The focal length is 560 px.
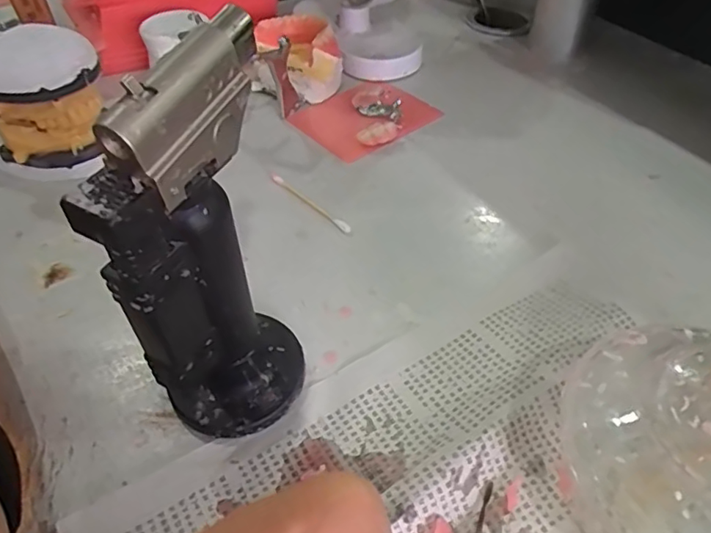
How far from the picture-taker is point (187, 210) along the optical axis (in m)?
0.165

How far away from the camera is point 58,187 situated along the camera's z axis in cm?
35.5

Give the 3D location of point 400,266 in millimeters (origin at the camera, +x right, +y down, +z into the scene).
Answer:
(24, 0, 304)

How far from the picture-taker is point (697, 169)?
0.366 metres

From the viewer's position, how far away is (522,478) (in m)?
0.221

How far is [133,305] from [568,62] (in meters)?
0.443

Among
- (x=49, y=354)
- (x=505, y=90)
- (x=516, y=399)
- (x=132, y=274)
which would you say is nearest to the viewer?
(x=132, y=274)

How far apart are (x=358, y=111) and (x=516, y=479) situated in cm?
28.5

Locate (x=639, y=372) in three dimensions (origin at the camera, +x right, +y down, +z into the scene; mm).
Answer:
(93, 35, 184)

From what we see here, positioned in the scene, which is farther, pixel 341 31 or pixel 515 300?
pixel 341 31

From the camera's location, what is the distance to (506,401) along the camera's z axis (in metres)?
0.236

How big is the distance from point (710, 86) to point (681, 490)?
401mm

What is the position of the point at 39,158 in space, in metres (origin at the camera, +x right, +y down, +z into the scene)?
(-0.200, -0.068, 0.349)

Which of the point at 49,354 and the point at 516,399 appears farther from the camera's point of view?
the point at 49,354

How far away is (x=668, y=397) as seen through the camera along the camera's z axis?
17.2cm

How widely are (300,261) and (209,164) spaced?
14.6 centimetres

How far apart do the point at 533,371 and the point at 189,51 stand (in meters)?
0.188

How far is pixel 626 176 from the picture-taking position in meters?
0.365

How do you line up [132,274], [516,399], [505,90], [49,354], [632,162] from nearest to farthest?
[132,274], [516,399], [49,354], [632,162], [505,90]

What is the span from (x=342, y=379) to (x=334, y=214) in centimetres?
11.6

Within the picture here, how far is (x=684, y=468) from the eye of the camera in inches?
6.28

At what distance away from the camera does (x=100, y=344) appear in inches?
10.63

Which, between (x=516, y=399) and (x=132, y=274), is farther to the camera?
(x=516, y=399)
